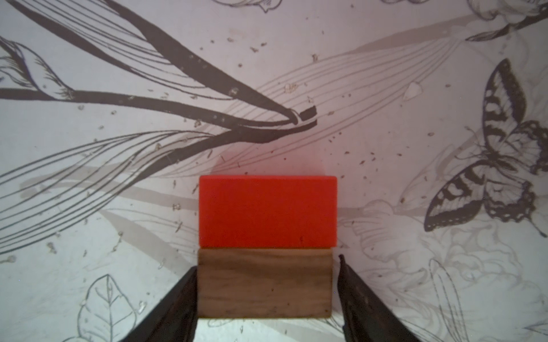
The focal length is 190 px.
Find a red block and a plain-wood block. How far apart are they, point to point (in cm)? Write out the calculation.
Red block: at (257, 211), depth ≈ 8.4 cm
Plain-wood block: at (252, 283), depth ≈ 8.4 cm
Offset across the image ≈ 2.9 cm
Depth offset = 8.4 - 8.4 = 0.0 cm
Straight-line distance = sqrt(offset across the image^2 + depth offset^2) = sqrt(2.9^2 + 0.0^2) = 2.9 cm
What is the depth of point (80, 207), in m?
0.097
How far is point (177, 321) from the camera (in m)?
0.072
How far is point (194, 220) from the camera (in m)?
0.099
